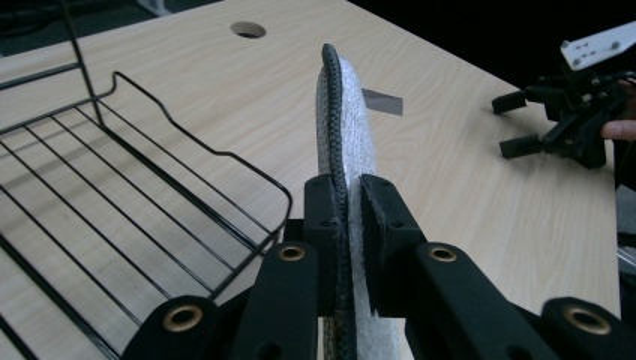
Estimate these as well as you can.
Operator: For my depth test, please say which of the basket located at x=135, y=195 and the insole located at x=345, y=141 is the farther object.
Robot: I'd go with the basket.
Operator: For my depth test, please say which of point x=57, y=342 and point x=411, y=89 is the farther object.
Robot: I'd go with point x=411, y=89.
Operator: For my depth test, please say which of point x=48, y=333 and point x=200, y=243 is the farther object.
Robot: I'd go with point x=200, y=243.
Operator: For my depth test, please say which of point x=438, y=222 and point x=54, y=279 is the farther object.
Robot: I'd go with point x=438, y=222.
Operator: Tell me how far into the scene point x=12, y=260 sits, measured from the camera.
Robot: I'd say 20.6 cm.
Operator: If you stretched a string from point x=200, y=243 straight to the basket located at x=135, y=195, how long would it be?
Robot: 6.8 cm
